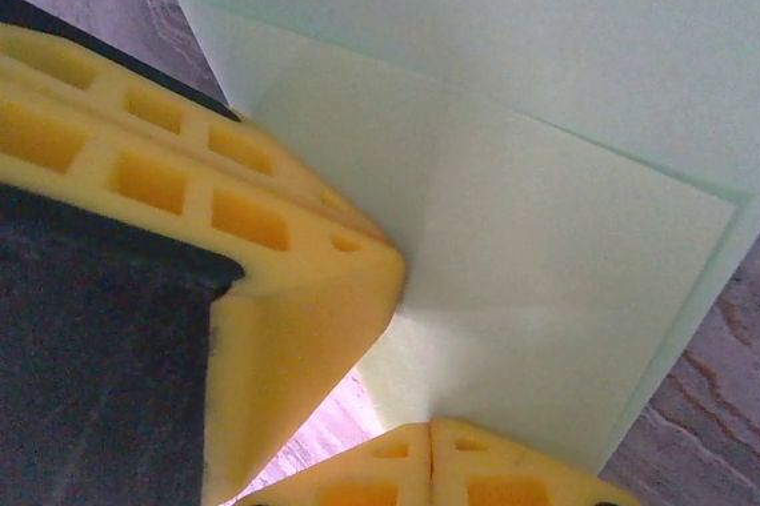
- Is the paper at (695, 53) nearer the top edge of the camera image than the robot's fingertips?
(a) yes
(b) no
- a
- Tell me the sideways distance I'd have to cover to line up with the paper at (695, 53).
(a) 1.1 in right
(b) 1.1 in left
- a
